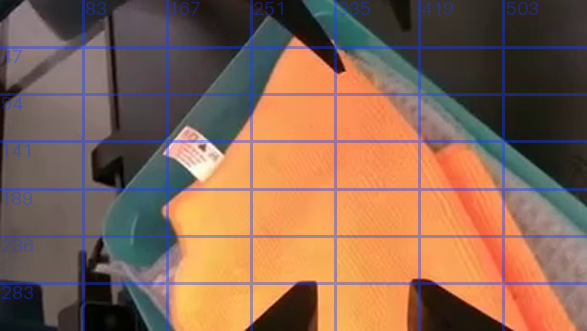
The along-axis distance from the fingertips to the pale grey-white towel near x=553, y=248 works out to 9 cm.
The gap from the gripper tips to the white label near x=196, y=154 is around 20 cm.
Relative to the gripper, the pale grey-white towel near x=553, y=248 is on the right.
